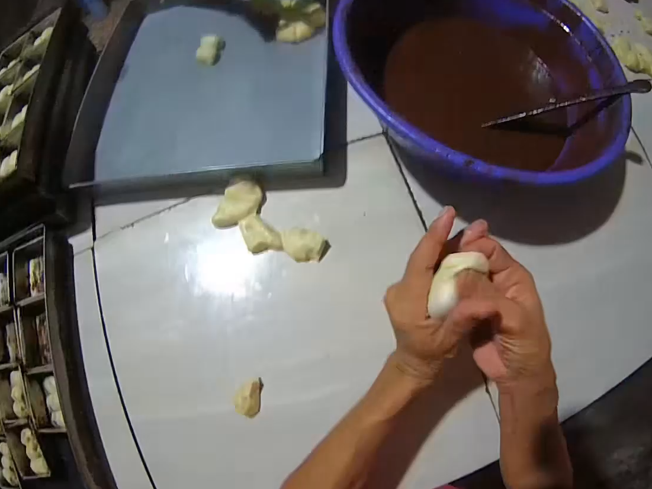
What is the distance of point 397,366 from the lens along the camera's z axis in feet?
0.999

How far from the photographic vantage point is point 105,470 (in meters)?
0.411

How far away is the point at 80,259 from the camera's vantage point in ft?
1.656

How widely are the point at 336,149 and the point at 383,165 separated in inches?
2.79

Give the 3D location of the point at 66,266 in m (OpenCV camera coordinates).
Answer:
(-0.444, 0.038, 0.501)

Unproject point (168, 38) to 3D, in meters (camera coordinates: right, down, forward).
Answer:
(-0.332, -0.411, 0.603)

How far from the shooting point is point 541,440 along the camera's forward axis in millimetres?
267

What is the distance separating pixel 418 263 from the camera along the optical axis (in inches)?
9.92

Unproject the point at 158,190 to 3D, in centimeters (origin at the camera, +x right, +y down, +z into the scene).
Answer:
(-26.2, -8.2, 51.9)

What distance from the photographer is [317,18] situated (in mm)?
557

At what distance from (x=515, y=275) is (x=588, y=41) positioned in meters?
0.458

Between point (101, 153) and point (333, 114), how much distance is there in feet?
1.348

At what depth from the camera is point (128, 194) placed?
520 mm

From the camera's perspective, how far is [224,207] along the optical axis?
19.09 inches

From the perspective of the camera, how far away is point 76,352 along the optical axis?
1.521 ft
